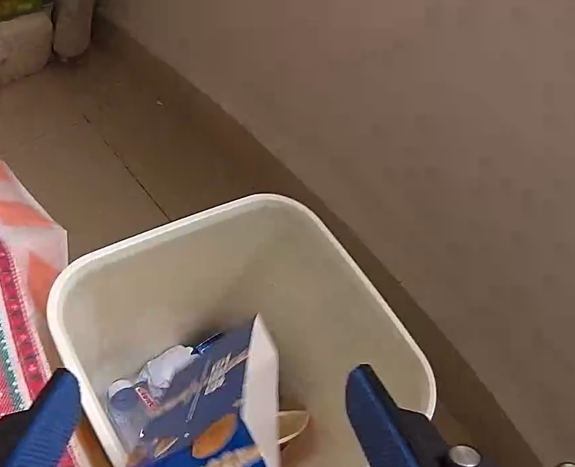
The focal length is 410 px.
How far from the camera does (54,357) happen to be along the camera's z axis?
0.702 ft

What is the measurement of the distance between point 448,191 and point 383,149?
10.1cm

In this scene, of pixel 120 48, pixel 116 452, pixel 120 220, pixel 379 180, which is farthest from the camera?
pixel 120 48

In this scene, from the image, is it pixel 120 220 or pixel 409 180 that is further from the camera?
pixel 120 220

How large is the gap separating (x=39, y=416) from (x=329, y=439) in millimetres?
371

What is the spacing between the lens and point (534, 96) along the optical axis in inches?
14.29

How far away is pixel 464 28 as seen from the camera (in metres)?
0.385

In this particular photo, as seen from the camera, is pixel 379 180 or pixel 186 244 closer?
pixel 186 244

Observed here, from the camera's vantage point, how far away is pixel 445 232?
1.654 feet

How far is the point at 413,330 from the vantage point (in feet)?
1.923

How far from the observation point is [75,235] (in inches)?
21.66

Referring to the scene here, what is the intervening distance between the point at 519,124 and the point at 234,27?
17.66 inches

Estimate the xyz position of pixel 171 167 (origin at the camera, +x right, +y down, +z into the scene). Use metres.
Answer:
(-0.201, -0.118, 0.697)

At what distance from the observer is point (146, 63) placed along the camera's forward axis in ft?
2.562

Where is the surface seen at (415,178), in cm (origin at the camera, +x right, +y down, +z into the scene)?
(16.5, -7.1, 50.9)

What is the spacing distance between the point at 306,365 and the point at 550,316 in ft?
1.031

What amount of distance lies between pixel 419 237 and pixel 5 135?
72.6cm

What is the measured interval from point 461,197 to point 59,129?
68.2cm

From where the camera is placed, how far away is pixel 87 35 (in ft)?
2.506

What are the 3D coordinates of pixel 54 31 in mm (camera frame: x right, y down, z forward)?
(-478, -454, 712)

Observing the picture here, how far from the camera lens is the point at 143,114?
76.3 cm

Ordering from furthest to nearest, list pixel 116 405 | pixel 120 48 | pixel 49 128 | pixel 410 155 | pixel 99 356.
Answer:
pixel 120 48 > pixel 49 128 > pixel 410 155 > pixel 116 405 > pixel 99 356
